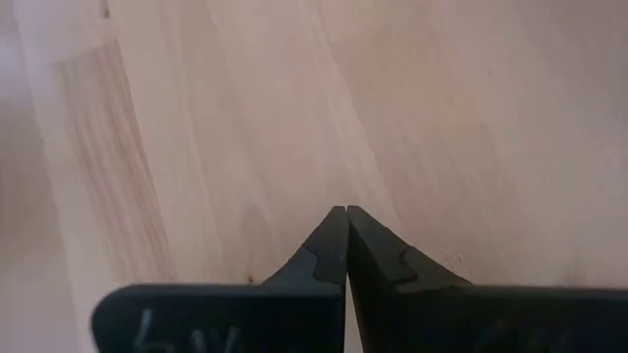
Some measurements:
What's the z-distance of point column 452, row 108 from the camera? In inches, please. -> 5.1 inches
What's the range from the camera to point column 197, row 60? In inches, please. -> 5.7 inches
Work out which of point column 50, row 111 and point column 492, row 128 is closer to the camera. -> point column 492, row 128
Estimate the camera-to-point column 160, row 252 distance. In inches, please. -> 5.2 inches
